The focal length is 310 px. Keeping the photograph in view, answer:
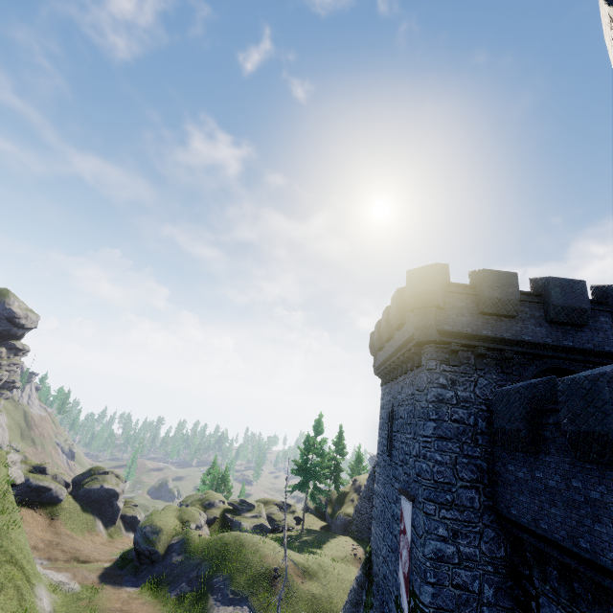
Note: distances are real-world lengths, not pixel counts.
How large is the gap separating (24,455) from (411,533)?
40.3m

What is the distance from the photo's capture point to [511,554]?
9609mm

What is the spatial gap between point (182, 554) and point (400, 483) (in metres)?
19.0

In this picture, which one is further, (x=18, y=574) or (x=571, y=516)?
(x=18, y=574)

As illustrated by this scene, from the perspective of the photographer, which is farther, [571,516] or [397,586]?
[397,586]

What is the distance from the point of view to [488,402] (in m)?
11.5

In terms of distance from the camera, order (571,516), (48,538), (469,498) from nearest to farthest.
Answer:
1. (571,516)
2. (469,498)
3. (48,538)

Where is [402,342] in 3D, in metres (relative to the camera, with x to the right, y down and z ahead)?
(4.57, 1.70, 14.54)

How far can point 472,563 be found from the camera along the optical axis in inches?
388

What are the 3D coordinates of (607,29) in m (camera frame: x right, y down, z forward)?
(4.21, -3.88, 4.29)

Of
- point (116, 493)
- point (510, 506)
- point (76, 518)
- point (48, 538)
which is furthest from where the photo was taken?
point (116, 493)

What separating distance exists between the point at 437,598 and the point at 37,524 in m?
36.4

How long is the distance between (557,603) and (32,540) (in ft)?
122

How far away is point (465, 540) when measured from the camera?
1008cm

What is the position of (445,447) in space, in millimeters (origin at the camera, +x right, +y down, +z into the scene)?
(5026, 5096, 11055)

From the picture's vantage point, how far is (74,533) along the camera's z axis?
3059 centimetres

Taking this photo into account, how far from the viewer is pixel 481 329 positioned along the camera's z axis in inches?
473

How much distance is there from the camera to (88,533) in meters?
32.3

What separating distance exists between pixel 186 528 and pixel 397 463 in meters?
20.9

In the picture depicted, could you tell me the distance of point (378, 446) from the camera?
1939 cm

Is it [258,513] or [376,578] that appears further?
[258,513]

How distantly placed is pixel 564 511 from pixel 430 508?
413 cm

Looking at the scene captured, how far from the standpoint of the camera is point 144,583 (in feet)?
70.2
